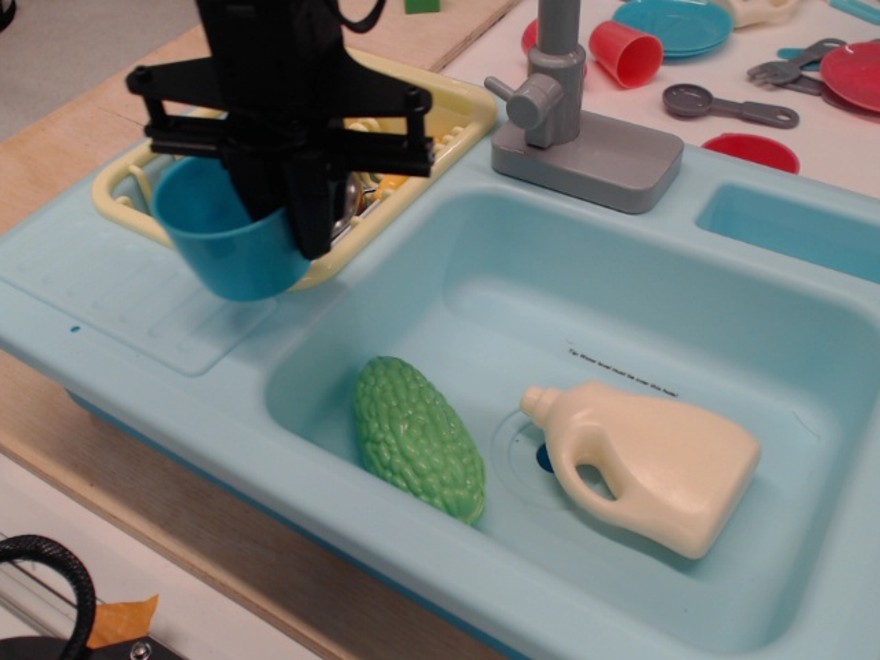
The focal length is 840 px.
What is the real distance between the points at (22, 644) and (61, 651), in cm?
1.3
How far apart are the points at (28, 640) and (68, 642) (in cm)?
1.3
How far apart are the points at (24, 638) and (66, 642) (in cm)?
1.4
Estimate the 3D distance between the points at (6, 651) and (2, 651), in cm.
0.1
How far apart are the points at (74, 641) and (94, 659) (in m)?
0.010
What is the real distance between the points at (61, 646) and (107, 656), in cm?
1.6
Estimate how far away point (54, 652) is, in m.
0.265
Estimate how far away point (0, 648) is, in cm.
26.6
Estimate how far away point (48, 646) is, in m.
0.266
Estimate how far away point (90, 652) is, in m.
0.264
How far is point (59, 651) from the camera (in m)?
0.265
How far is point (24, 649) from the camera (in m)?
0.266
